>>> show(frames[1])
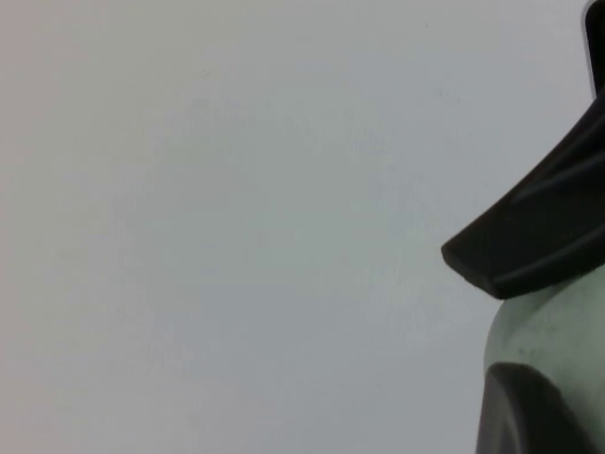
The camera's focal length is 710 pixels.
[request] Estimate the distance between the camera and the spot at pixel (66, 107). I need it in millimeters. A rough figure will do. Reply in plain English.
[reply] Looks like 412 mm.
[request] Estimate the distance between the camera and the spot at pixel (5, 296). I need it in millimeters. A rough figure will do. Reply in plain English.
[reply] That's 410 mm.
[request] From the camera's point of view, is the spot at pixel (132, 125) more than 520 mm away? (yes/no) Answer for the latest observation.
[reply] no
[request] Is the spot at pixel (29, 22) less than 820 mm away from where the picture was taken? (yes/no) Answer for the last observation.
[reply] yes
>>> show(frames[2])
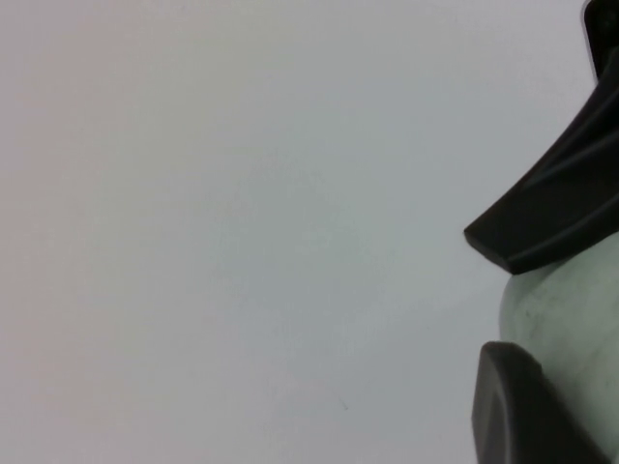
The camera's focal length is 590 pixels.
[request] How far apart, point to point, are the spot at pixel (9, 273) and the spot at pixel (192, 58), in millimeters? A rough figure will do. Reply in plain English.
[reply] Approximately 191 mm.
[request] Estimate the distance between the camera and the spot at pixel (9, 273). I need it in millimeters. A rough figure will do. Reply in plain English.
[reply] I'd say 402 mm.
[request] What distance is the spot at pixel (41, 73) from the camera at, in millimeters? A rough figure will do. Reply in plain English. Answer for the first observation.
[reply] The camera is 411 mm from the spot at pixel (41, 73).
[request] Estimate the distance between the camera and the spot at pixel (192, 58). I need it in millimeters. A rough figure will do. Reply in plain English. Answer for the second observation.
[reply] Depth: 396 mm.
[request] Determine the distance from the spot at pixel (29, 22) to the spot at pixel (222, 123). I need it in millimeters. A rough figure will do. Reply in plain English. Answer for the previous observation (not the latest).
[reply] 125 mm
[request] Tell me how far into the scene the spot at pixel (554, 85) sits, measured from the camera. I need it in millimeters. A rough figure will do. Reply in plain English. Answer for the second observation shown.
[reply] Looks like 397 mm.
